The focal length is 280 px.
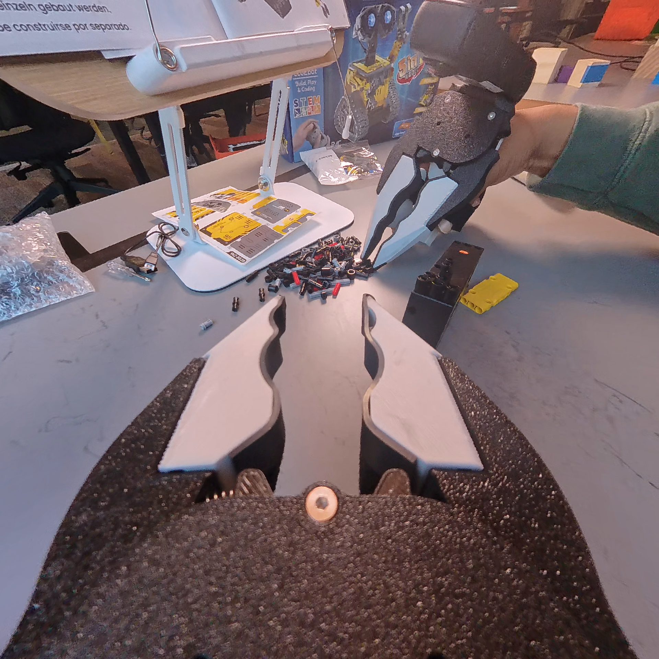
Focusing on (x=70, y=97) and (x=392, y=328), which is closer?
(x=392, y=328)

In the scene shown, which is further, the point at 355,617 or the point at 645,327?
the point at 645,327

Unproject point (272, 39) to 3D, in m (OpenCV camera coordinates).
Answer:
(-0.043, -0.218, 0.208)

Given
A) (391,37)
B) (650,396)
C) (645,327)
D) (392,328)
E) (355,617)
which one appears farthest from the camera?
(391,37)

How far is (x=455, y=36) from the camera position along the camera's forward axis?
0.518 ft

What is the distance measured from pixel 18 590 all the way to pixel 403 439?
20.6 centimetres

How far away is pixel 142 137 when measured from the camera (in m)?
2.59

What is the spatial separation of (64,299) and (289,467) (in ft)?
0.90

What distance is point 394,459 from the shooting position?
69mm

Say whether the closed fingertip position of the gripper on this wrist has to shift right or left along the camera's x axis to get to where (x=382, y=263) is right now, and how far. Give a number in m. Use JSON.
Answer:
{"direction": "right", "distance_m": 0.054}

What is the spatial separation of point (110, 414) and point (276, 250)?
8.38 inches

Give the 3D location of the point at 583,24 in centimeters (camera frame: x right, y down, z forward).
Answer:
(201.2, -241.8, 219.2)

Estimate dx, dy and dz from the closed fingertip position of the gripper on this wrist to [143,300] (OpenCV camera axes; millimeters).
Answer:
(-180, -14, 115)

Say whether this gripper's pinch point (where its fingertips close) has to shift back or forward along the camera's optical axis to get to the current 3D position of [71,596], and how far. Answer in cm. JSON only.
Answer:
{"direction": "back", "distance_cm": 10.8}

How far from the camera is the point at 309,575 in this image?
0.143 ft

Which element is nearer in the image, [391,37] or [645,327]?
[645,327]

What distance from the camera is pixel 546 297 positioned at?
0.26 metres

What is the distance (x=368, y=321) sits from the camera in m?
0.13

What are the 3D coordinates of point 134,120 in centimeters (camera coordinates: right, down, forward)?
(-194.3, -208.7, 275.8)

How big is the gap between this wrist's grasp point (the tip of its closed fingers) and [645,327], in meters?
0.28

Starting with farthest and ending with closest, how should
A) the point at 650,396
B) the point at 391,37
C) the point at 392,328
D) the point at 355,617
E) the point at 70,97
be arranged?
1. the point at 391,37
2. the point at 650,396
3. the point at 70,97
4. the point at 392,328
5. the point at 355,617

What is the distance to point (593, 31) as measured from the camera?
223.0 cm

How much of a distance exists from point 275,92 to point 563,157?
0.29 meters

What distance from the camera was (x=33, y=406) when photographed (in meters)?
0.20

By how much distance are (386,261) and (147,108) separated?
8.36 inches

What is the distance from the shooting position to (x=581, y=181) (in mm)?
262

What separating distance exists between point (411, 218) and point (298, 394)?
188 mm
